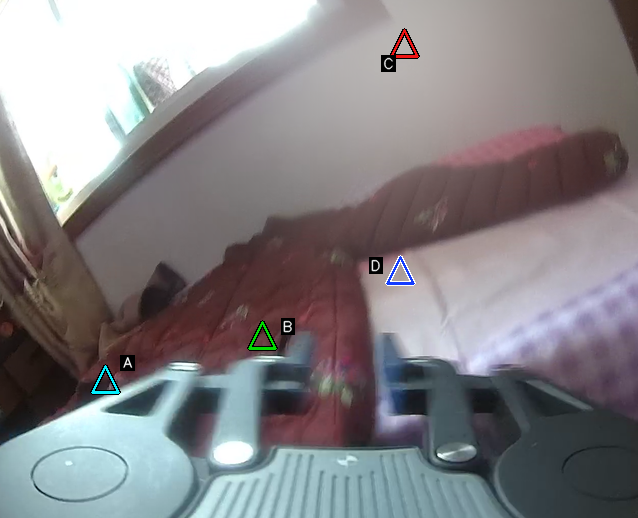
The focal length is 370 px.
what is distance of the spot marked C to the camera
68.9 centimeters
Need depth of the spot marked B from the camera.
46.1 centimeters
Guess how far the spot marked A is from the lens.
63.0 centimeters
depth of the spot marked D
46.9 centimeters
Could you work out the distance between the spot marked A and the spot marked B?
40.5 centimeters
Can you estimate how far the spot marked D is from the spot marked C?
51.1 centimeters
